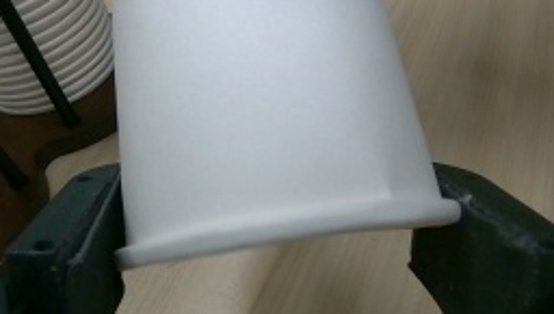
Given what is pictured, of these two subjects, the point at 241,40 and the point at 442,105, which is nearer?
the point at 241,40

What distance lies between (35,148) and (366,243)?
0.148 metres

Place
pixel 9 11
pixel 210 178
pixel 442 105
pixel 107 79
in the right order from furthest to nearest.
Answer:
pixel 107 79, pixel 442 105, pixel 9 11, pixel 210 178

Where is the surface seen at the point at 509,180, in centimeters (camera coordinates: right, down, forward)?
(8.4, 0.9, 17.9)

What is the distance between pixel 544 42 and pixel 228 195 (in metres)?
0.218

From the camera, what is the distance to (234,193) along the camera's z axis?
6.0 centimetres

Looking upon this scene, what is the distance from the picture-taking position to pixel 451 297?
8.2 cm

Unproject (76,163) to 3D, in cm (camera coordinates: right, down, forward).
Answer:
(-9.2, 0.3, 20.8)

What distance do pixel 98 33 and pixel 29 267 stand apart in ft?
0.592

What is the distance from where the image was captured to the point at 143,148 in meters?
0.071

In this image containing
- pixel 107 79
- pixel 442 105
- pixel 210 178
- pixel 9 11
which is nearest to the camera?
pixel 210 178

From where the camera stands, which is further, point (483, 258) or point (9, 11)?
point (9, 11)

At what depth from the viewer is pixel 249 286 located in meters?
0.160

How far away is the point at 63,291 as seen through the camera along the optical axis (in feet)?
0.205

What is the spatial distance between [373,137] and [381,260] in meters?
0.106

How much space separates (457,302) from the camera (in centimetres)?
8.1

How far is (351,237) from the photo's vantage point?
16.9cm

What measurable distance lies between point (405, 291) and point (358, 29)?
0.344 feet

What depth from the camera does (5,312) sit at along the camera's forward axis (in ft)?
0.187

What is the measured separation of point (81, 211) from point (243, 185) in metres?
0.031

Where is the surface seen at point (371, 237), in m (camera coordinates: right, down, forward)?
(0.032, 0.028, 0.168)

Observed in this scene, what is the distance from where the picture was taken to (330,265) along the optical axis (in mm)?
163

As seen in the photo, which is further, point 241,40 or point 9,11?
point 9,11
